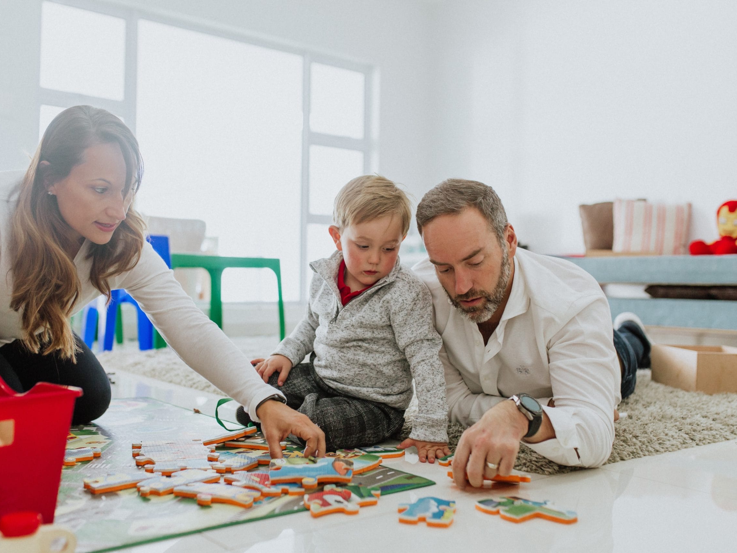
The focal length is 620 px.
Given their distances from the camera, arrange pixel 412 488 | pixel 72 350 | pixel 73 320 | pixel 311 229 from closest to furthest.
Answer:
pixel 412 488
pixel 72 350
pixel 73 320
pixel 311 229

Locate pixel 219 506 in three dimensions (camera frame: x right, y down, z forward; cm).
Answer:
(-25, 38, 102)

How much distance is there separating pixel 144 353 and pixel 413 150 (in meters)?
3.91

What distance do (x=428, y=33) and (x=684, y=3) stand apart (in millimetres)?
2799

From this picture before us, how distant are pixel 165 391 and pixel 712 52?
13.3 feet

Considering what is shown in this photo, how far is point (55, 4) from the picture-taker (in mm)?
4541

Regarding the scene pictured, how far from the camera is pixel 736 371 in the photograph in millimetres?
2306

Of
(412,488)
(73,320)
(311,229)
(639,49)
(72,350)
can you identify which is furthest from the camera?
(311,229)

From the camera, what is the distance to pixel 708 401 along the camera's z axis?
2091 millimetres

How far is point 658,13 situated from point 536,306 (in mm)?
4044

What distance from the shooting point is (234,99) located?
542 centimetres

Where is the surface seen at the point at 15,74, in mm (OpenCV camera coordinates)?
(-2482, -1417, 4287)

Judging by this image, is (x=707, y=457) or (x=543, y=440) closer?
(x=543, y=440)

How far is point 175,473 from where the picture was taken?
1.17 metres

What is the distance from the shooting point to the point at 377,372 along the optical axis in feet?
5.08

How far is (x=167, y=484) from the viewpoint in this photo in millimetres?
1090

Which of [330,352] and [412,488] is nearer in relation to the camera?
[412,488]

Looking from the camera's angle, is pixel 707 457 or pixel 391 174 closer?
pixel 707 457

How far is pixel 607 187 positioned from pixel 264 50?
3211 mm

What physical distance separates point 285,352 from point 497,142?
4.58 meters

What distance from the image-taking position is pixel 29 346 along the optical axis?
1.47 meters

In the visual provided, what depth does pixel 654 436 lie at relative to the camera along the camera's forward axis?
1.60 metres

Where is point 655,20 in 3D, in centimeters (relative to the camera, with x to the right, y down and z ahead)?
(207, -185, 452)
